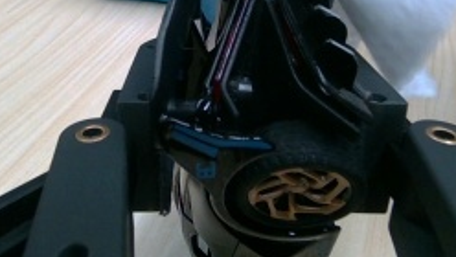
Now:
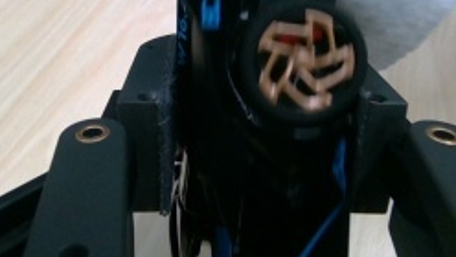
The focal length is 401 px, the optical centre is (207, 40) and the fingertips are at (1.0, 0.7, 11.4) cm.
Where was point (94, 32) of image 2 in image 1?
[108, 87]
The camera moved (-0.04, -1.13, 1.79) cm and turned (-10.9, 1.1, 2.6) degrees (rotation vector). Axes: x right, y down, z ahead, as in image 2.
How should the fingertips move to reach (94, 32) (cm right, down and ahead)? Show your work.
Match in image 1: (108, 87)
Lens distortion: small
Without the rotation = (108, 87) rotated by (10.9, -1.1, -2.6) degrees = (101, 15)
Disparity in y = 15 - 32 = -17 px
Pixels from centre = 15 - 40 = -25 px
Depth = (focal length · move down - pixels from centre · move ahead) / disparity = (401 · (-1.13) - (-25) · 1.79) / (-17) = (-453.13 - (-44.75)) / (-17) = -408.38 / (-17) = 24.0 cm
Right of the camera = (x - centre x) · depth / focal length = (94 - 207) · 24.0 / 401 = -6.8 cm
Down from the camera = (y - centre y) · depth / focal length = (32 - 40) · 24.0 / 401 = -0.5 cm
Offset = (right, down, depth) - fingertips = (-6.8, -0.5, 24.0) - (1.0, 0.7, 11.4) = (-7.8, -1.2, 12.6) cm
Between the fingers? no
